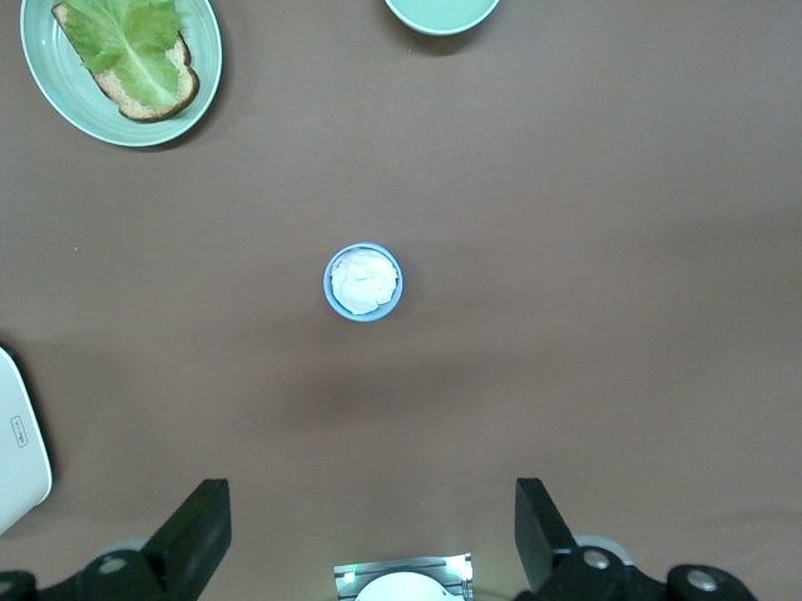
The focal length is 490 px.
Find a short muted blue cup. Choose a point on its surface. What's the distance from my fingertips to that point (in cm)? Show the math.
Where the fingertips would meet: pixel (374, 489), depth ~ 16.4 cm
Short muted blue cup: pixel (391, 303), depth ~ 50.5 cm
Forward = object depth - fingertip depth = 50.5 - 16.4 = 34.1 cm
Right of the fingertips ~ -0.4 cm
Down from the fingertips ~ -6.5 cm
Total distance = sqrt(forward**2 + right**2 + down**2) = sqrt(34.1**2 + (-0.4)**2 + (-6.5)**2) = 34.7 cm
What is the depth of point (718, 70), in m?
0.549
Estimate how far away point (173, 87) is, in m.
0.508
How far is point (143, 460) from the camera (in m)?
0.635
